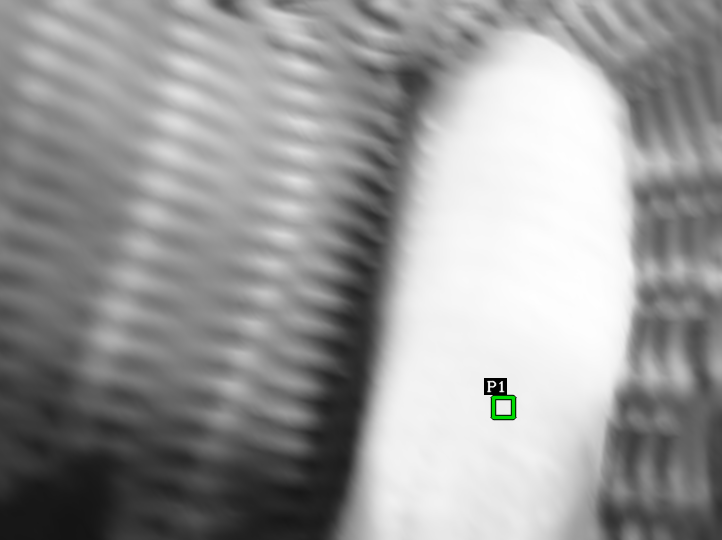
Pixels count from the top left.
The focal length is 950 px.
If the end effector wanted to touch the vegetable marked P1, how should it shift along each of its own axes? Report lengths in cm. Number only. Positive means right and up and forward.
1.1, 1.0, 0.1
